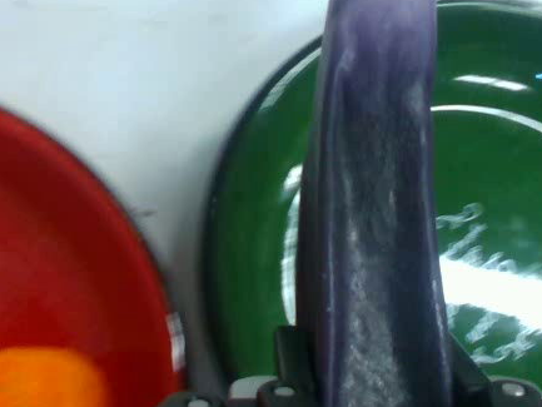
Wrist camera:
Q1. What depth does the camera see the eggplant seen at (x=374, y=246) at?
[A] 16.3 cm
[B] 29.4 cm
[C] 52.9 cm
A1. [A]

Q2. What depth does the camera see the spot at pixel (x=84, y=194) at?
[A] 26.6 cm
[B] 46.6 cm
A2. [A]

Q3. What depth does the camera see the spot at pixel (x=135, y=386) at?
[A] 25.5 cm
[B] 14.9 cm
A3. [A]

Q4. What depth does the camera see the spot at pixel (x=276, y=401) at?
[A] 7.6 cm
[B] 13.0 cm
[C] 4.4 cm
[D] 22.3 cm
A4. [B]

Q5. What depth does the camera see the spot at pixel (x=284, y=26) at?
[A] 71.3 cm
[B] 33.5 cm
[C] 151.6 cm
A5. [B]

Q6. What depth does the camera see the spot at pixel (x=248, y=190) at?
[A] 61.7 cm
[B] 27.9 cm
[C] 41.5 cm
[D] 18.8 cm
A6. [B]

